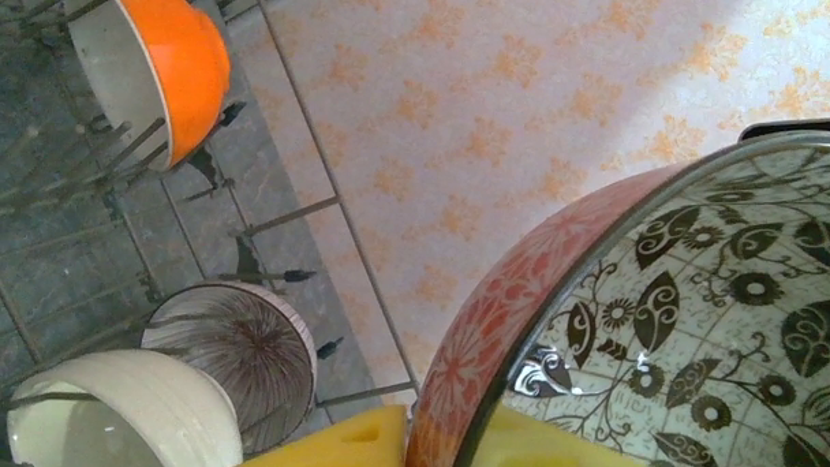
If the image were rotated 180 degrees, which side would the patterned bowl @ column 710, row 306 be on, left or right?
1: left
2: right
1
Measured horizontally, which side edge of the photo is a shorter distance from the patterned bowl @ column 710, row 306: right or left?
1: left
2: right
2
